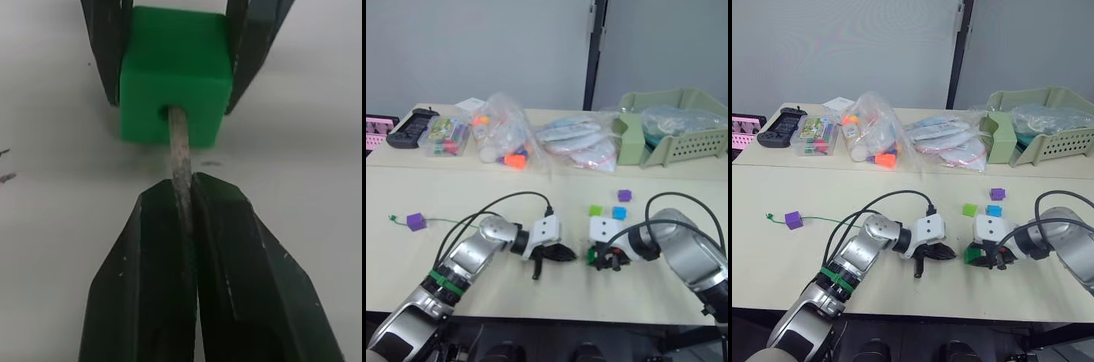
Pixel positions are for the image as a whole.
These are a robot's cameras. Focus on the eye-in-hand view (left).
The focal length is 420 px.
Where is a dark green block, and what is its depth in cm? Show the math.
Pixel: (176, 90)
Opposite edges: (121, 73), (232, 81)
Apparent span = √((232 - 121)² + (81 - 73)²) = 111 px
Physical span ≈ 2.8 cm
Depth = focal length · physical span / apparent span = 420 · 2.8 / 111 = 10.6 cm
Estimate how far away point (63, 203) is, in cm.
11.8
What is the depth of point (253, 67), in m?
0.109
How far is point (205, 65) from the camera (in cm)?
10.6
